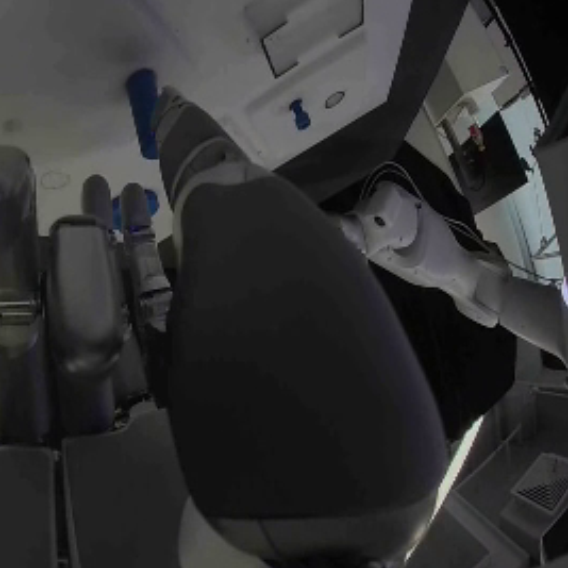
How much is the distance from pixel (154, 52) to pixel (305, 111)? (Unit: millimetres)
171 mm

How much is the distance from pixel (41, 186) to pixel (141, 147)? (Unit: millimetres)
109 mm

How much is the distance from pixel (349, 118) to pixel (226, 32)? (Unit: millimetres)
229 mm

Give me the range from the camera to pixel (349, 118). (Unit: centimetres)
32.9 cm

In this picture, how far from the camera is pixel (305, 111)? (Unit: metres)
0.253 m

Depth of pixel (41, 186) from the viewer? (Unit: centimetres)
14.8 cm

